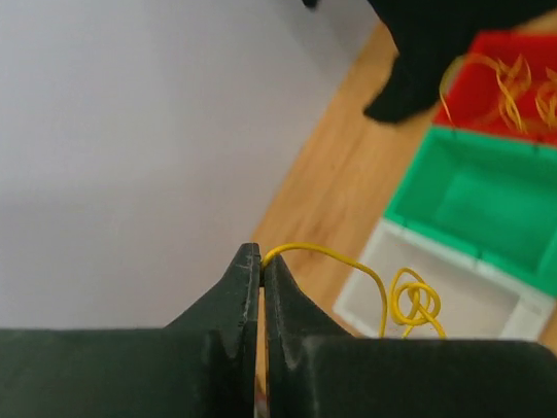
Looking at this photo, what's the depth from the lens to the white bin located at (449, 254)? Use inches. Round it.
17 inches
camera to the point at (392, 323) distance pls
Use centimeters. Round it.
54 centimeters
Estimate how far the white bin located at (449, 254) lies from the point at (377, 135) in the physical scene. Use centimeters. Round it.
29 centimeters
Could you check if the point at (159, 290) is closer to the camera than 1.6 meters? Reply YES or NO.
YES
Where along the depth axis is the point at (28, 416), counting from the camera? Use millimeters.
30 millimeters
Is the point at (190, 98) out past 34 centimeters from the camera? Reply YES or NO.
YES
